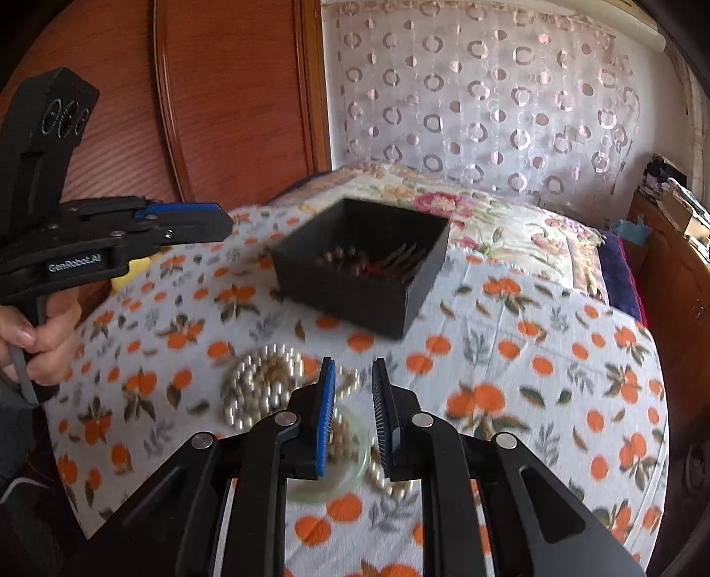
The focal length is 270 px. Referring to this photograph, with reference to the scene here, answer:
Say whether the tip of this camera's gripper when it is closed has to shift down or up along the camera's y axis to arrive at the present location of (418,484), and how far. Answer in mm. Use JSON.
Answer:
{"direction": "down", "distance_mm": 74}

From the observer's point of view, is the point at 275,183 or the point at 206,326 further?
the point at 275,183

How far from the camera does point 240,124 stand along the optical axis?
843mm

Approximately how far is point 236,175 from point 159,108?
44.3cm

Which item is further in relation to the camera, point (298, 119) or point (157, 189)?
point (298, 119)

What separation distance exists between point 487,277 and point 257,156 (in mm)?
1074

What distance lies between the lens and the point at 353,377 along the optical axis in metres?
0.195

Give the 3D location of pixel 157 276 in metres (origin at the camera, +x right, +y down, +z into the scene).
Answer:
(-0.279, -0.033, 0.317)

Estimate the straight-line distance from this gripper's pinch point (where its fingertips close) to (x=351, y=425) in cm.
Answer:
5.9

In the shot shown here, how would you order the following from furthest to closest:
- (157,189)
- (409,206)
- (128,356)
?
(409,206) → (157,189) → (128,356)

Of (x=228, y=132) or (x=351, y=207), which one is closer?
(x=351, y=207)

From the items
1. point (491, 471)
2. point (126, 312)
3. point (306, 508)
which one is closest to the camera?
point (491, 471)

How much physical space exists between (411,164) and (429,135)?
297 millimetres

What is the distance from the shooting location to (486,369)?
19.0 cm

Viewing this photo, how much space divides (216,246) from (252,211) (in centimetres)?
11.6

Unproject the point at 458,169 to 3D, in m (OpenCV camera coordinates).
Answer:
(0.786, -0.969, 1.776)

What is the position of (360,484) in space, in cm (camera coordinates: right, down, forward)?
(0.5, 11.1, 13.7)

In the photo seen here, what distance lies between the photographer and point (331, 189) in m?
1.095

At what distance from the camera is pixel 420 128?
1713 millimetres

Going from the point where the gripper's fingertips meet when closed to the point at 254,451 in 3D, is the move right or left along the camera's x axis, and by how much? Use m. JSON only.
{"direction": "left", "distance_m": 0.027}

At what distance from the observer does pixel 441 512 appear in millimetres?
45

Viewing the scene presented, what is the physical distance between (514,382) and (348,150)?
7.772ft

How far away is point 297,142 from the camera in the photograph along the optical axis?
115.3 cm

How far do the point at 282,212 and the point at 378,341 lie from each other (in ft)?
0.992

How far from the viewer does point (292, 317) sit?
246mm

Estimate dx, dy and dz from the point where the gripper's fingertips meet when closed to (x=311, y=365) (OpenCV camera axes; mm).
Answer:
(-34, 15, 76)

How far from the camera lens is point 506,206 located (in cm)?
102.8
